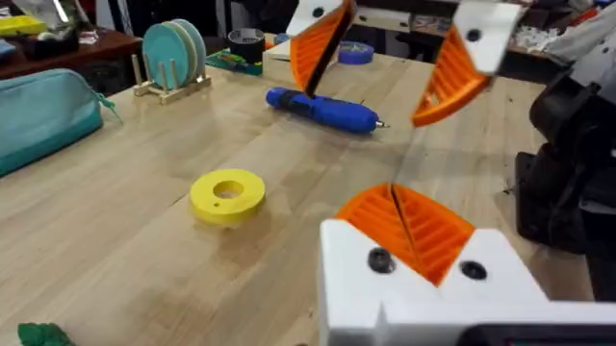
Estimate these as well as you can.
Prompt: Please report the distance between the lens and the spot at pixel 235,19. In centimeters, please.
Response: 204.7

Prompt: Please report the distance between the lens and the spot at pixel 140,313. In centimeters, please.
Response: 30.6

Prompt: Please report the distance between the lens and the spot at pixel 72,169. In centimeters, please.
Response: 46.9

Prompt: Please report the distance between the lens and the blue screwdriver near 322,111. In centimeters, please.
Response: 58.3

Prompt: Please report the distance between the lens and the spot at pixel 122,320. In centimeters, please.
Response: 29.9

